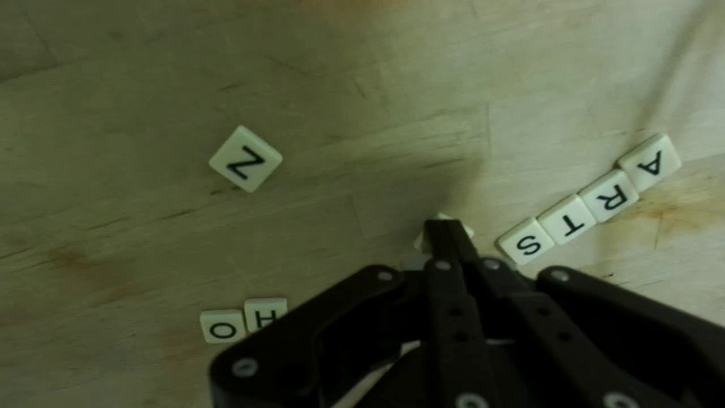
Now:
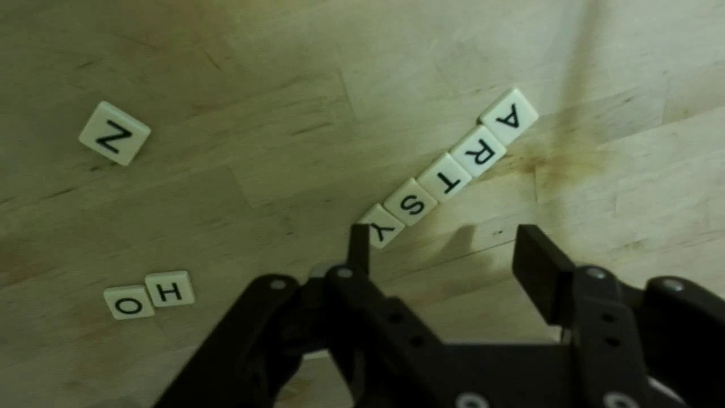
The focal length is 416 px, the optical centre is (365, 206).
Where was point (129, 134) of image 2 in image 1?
[262, 160]
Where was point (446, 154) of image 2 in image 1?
[576, 196]
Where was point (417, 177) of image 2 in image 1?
[539, 217]
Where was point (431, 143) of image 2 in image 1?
[562, 183]
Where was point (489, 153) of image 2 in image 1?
[621, 199]
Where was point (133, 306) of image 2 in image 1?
[228, 331]
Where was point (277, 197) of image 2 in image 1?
[393, 230]
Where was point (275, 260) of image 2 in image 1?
hidden
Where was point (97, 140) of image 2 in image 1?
[228, 166]
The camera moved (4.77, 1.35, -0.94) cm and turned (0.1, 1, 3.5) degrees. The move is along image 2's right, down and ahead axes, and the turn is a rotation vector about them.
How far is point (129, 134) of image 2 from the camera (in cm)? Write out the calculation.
In image 1: (262, 160)
Lens distortion: small
Corrected for the turn = (262, 160) rotated by (-0.1, -1, -3.5) degrees = (252, 167)
Shift in x = 252 - 129 = 123 px
Pixels from centre = 252 - 365 = -113 px
Depth = (focal length * move right - pixels from centre * move ahead) / shift = (416 * 4.77 - (-113) * (-0.94)) / 123 = (1984.32 - 106.22) / 123 = 1878.1 / 123 = 15.3 cm
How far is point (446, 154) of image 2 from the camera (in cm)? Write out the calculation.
In image 1: (576, 196)
Lens distortion: small
Corrected for the turn = (576, 196) rotated by (-0.1, -1, -3.5) degrees = (566, 184)
Shift in x = 566 - 446 = 120 px
Pixels from centre = 566 - 365 = 201 px
Depth = (focal length * move right - pixels from centre * move ahead) / shift = (416 * 4.77 - 201 * (-0.94)) / 120 = (1984.32 - (-188.94)) / 120 = 2173.26 / 120 = 18.1 cm
